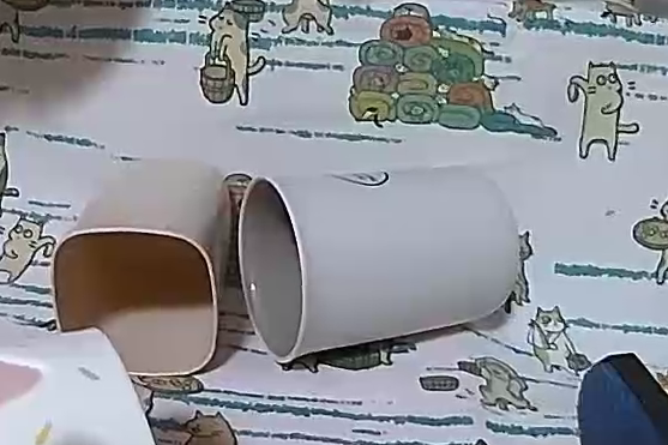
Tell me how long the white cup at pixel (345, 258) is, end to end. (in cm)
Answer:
about 13.2 centimeters
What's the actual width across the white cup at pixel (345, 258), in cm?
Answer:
about 7.1 centimeters
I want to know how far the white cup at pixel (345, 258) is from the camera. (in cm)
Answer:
about 29.2 centimeters
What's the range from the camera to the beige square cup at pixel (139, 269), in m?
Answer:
about 0.357 meters
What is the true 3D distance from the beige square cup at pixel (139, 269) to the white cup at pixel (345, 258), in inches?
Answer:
about 4.6 inches
